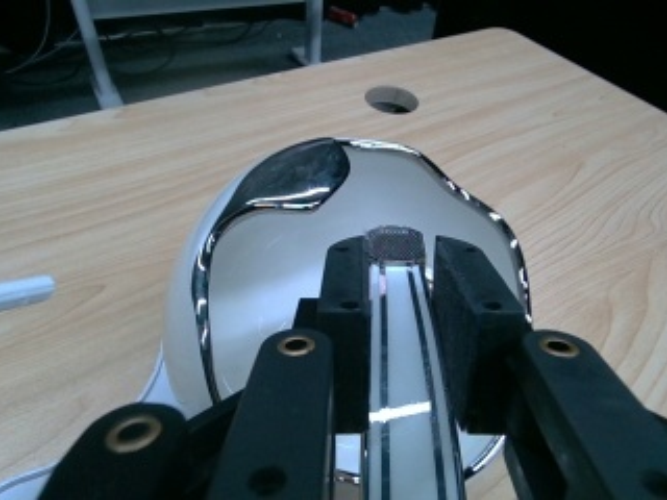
Estimate how far from the lens pixel x=576, y=376 is. Report lengths in cm. Answer: Approximately 6.1cm.
Any idea how far pixel x=520, y=342 is from pixel x=342, y=348? Report lengths in cm. Answer: About 2.9cm apart.
I need to know which is nearer the camera, pixel x=430, y=328 or pixel x=547, y=348. Answer: It's pixel x=547, y=348.
Pixel x=618, y=446 or pixel x=520, y=342: which one is nearer the camera? Answer: Pixel x=618, y=446, by the look of it.
What distance is pixel x=342, y=348 from the camera at? Report lengths in cm. Answer: Around 7.7cm.
